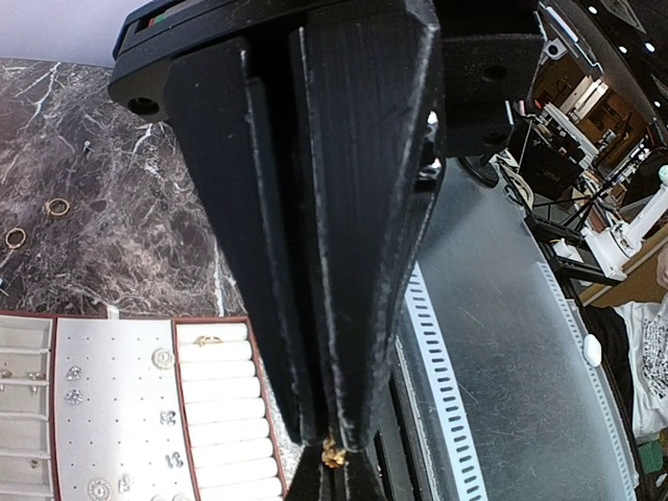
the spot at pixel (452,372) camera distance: 354 mm
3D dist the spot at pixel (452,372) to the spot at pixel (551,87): 5144 mm
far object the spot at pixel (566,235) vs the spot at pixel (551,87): the spot at pixel (551,87)
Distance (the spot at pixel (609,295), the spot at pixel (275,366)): 1099 mm
